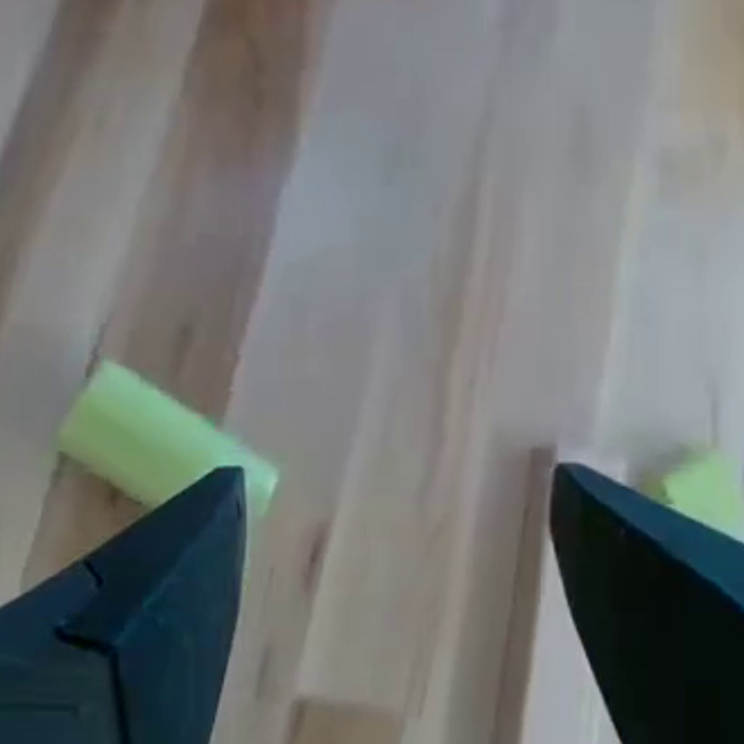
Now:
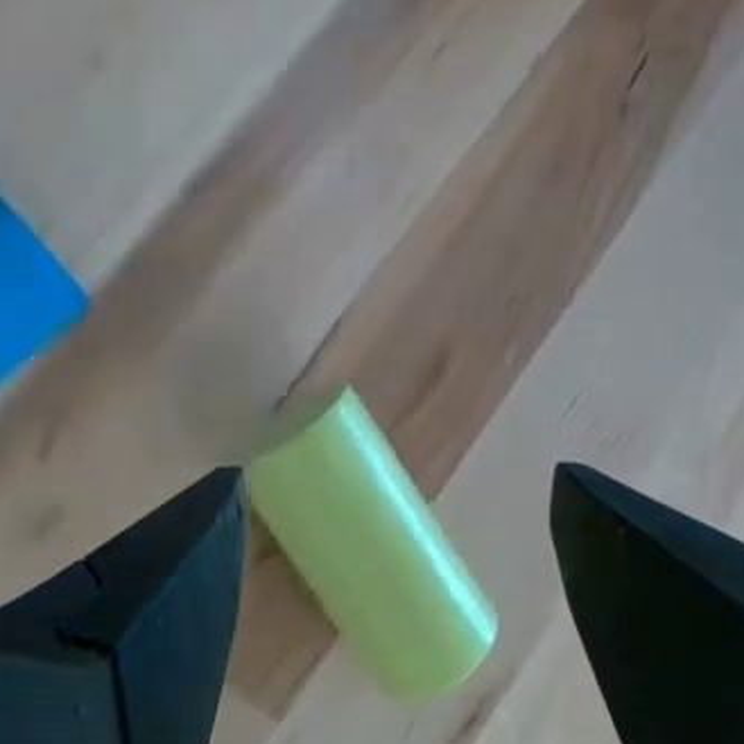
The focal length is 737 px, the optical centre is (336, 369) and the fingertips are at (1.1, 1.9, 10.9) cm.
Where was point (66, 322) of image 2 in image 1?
out of view
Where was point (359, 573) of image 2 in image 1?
[167, 480]
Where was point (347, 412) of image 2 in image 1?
[120, 382]
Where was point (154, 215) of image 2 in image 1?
out of view
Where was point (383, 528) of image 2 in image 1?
[182, 448]
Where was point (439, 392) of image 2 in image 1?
[195, 348]
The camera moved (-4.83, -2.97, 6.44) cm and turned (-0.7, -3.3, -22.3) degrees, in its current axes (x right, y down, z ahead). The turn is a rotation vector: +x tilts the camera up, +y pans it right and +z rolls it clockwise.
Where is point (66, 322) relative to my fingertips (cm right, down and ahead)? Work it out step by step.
Same point in image 1: out of view, so can't triangulate
Estimated depth ≈ 14.7 cm
Right of the camera = (x - centre x) · depth / focal length = (66 - 336) · 14.7 / 737 = -5.4 cm
Down from the camera = (y - centre y) · depth / focal length = (322 - 369) · 14.7 / 737 = -0.9 cm
Offset = (right, down, depth) - fingertips = (-5.4, -0.9, 14.7) - (1.1, 1.9, 10.9) = (-6.5, -2.8, 3.8) cm
If I closed now, would that point be between the fingertips? no
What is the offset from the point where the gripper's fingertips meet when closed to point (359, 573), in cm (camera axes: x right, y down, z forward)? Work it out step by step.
Same point in image 1: (167, 480)
Lens distortion: small
Corrected for the turn = (167, 480) rotated by (0.7, 3.3, 22.3) degrees = (183, 406)
Parallax in x = 183 - 359 = -176 px
Pixels from centre = 183 - 336 = -153 px
Depth = (focal length · move right - pixels from centre · move ahead) / parallax = (737 · (-4.83) - (-153) · 6.44) / (-176) = (-3559.71 - (-985.32)) / (-176) = -2574.39 / (-176) = 14.6 cm
Right of the camera = (x - centre x) · depth / focal length = (359 - 336) · 14.6 / 737 = 0.5 cm
Down from the camera = (y - centre y) · depth / focal length = (573 - 369) · 14.6 / 737 = 4.0 cm
Offset = (right, down, depth) - fingertips = (0.5, 4.0, 14.6) - (1.1, 1.9, 10.9) = (-0.6, 2.1, 3.7) cm
If I closed now, would that point be between the fingertips? no
